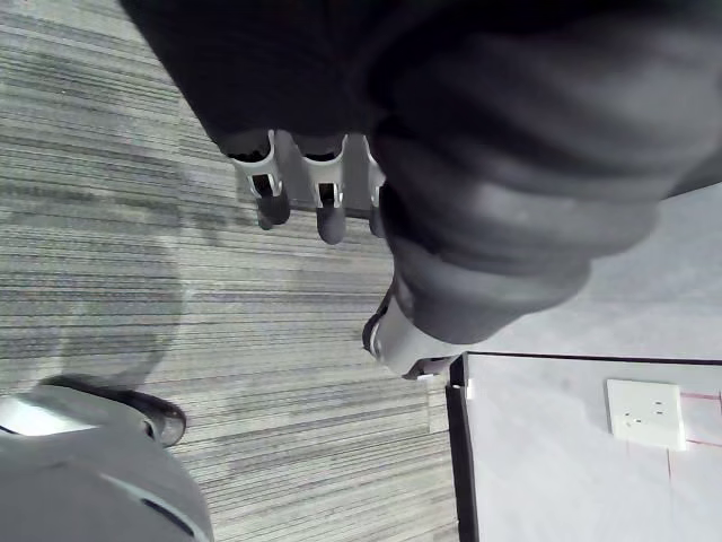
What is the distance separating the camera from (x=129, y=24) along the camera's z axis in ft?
1.708

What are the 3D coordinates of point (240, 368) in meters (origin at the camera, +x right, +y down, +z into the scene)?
(-0.218, 0.145, 0.571)

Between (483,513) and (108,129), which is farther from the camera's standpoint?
(483,513)

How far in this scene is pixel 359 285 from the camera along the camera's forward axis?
0.691m

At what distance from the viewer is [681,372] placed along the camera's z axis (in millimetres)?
461

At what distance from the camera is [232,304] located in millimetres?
570

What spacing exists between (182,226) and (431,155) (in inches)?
22.77

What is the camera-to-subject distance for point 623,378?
52.5cm

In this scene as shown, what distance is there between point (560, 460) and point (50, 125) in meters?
0.968

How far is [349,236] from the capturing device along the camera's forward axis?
0.685 meters

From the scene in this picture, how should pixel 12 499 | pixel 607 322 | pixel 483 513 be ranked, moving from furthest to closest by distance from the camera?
pixel 483 513 > pixel 607 322 > pixel 12 499

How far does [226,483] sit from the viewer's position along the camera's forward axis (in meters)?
0.553

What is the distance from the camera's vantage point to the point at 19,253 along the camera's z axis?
45.4cm

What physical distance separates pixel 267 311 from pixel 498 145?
1.916 ft

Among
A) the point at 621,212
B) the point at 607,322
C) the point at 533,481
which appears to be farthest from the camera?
the point at 533,481

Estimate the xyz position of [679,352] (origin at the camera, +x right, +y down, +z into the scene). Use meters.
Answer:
(0.421, 0.096, 0.464)

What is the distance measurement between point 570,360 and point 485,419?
10.25 inches

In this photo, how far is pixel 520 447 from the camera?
27.12 inches

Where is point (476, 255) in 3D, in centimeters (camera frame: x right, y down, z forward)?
(2.1, -0.5, 6.7)

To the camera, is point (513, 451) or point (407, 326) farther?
point (513, 451)

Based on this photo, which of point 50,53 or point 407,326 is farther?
point 50,53

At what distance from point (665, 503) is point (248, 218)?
762 millimetres

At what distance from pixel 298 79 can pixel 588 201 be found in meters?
0.057
